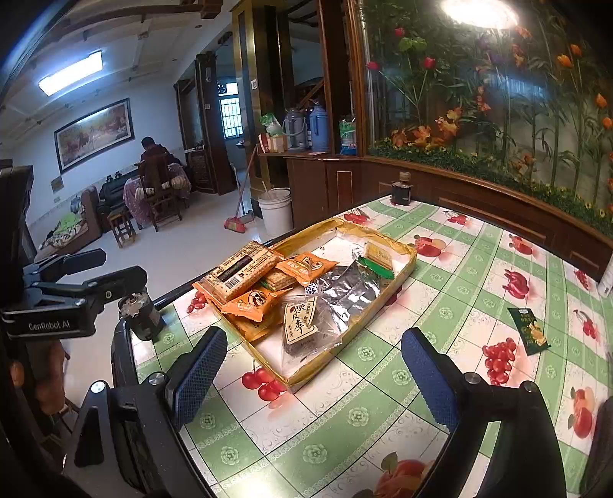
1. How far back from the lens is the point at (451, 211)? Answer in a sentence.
From where the picture was taken, the point at (451, 211) is about 57.1 cm away.
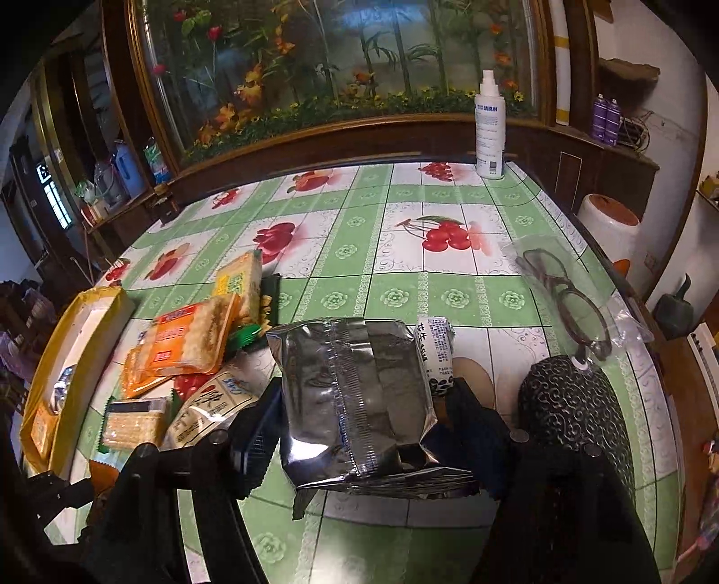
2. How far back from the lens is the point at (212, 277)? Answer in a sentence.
From where the picture was taken, the point at (212, 277) is about 29.0 cm away.
